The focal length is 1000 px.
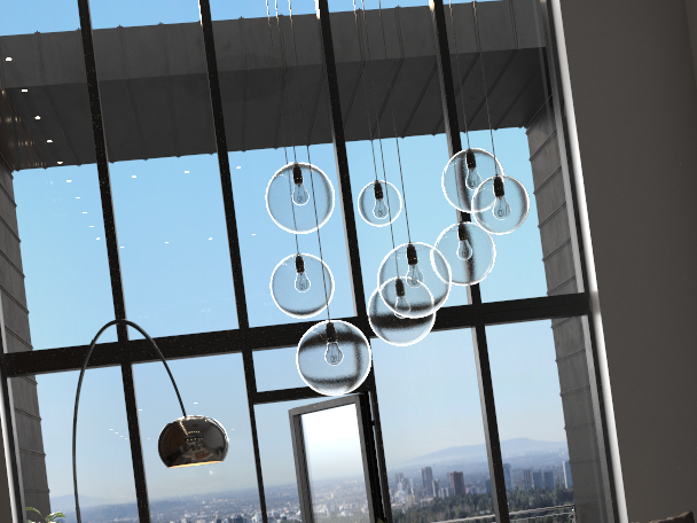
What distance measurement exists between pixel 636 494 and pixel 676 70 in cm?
315

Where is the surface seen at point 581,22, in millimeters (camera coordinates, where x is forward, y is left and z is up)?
(7857, -1706, 1707)

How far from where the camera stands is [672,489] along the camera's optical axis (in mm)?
7135

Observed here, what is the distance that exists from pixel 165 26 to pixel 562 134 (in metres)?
3.02

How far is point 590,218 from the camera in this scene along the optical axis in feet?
24.7

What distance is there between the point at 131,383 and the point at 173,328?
51cm

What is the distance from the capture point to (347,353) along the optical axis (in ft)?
10.2

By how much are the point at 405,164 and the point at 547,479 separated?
257 centimetres

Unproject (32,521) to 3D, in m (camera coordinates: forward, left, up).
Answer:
(6.81, 2.22, -1.80)

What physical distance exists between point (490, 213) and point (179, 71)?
484 cm

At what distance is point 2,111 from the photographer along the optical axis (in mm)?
7462

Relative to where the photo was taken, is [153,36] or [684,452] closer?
[684,452]

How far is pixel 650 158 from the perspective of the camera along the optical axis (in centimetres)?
768

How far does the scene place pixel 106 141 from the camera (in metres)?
7.50

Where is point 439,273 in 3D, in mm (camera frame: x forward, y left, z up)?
(3194, -285, -41)

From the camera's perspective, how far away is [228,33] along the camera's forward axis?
25.6 ft

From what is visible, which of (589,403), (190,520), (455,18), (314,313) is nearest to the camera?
(314,313)

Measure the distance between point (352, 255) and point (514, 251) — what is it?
1239 millimetres

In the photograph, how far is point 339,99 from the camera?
768 centimetres

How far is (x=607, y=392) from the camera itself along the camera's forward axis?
732 centimetres

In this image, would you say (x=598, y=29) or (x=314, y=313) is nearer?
(x=314, y=313)

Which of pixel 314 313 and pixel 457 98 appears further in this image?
pixel 457 98

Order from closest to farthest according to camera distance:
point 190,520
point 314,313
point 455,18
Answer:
point 314,313
point 190,520
point 455,18
